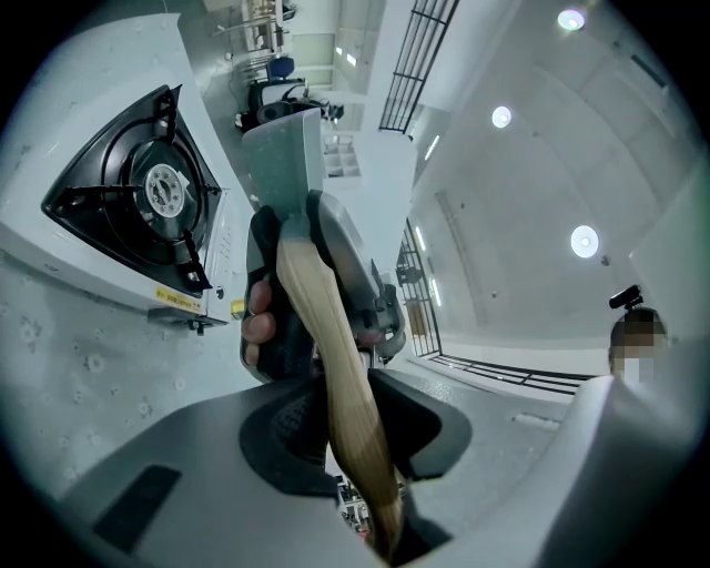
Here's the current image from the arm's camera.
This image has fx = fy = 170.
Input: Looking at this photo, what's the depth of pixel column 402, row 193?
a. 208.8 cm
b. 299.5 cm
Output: b.
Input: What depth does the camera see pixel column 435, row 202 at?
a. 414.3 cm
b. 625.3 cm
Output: b.
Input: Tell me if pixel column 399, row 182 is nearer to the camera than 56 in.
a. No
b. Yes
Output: a.
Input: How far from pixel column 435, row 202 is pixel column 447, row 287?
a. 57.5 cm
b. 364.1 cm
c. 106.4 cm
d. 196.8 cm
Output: b.
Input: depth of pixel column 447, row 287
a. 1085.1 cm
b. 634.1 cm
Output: b.
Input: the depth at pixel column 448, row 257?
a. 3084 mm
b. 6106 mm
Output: b.
